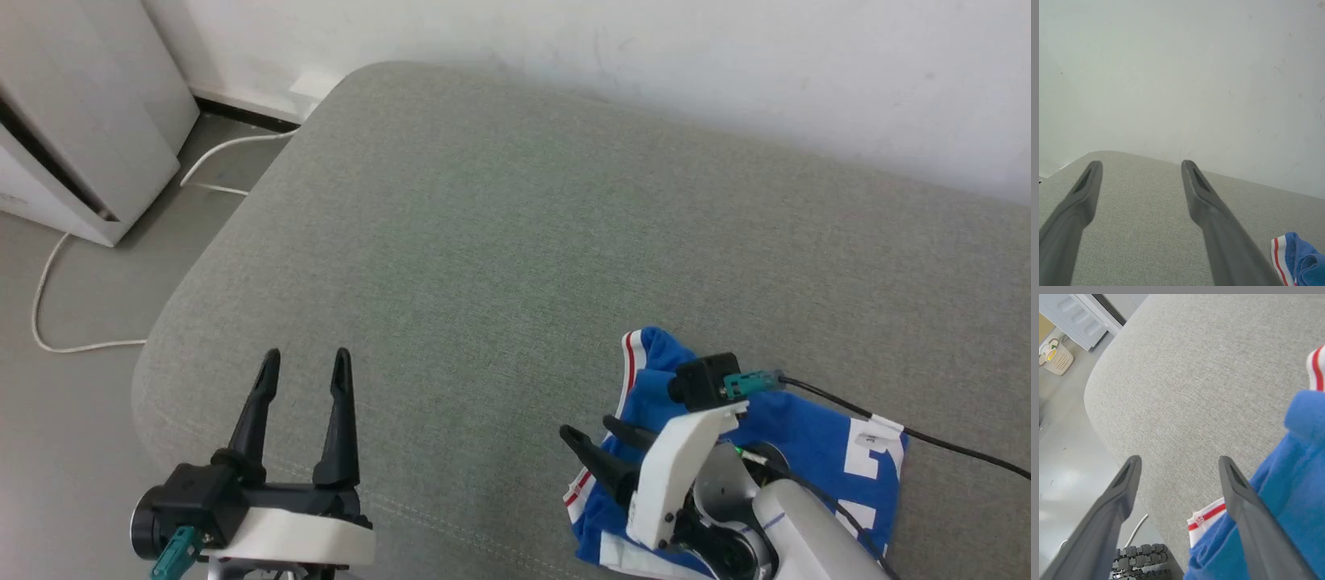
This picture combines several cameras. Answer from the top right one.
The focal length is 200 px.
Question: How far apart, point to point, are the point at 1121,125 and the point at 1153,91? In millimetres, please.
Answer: 185 mm

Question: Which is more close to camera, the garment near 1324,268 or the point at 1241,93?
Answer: The garment near 1324,268

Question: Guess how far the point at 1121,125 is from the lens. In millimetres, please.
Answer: 729 mm

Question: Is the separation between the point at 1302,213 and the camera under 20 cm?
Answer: No

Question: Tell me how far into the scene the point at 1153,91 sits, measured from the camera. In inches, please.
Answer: 26.5 in

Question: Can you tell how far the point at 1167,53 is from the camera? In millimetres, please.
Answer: 628 mm

